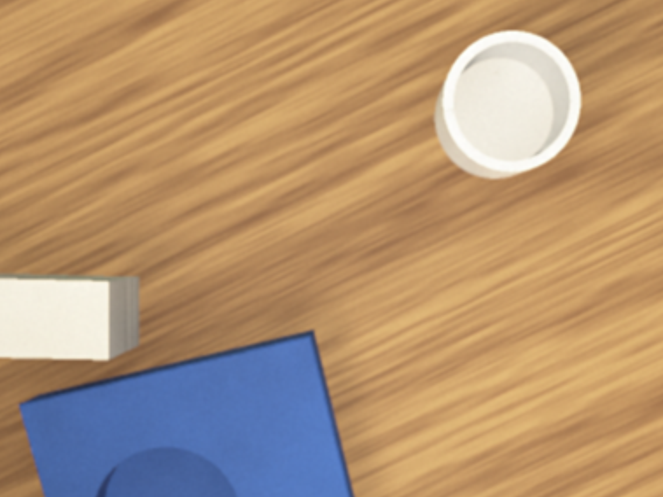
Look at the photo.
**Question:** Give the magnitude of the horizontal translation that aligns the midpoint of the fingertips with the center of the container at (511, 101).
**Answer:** ~4 inches

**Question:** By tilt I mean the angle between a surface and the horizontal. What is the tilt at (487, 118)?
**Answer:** ~0°

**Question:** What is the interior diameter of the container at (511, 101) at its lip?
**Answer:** ~1 inch

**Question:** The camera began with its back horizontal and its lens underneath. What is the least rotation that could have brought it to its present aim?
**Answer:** ~2°

